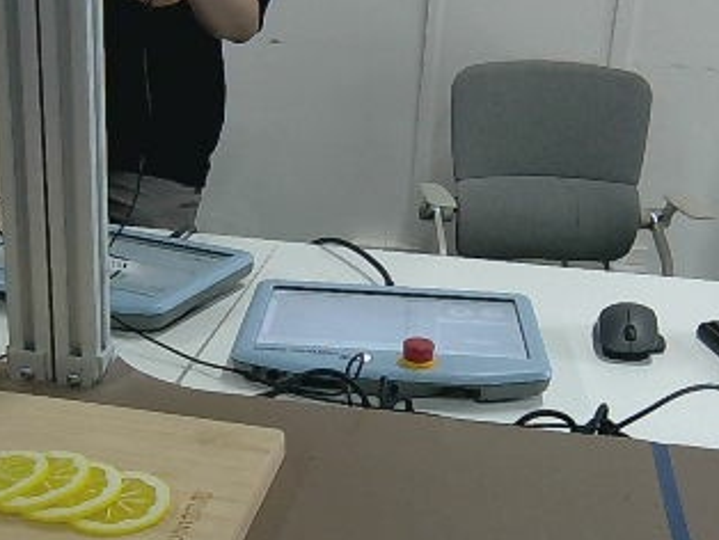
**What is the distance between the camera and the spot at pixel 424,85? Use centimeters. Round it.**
255cm

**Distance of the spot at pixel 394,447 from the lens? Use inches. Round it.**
26in

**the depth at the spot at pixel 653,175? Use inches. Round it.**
101in

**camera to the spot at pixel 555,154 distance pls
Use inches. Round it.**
93in

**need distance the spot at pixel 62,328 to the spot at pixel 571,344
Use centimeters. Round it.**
60cm

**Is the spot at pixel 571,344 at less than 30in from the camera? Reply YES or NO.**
NO

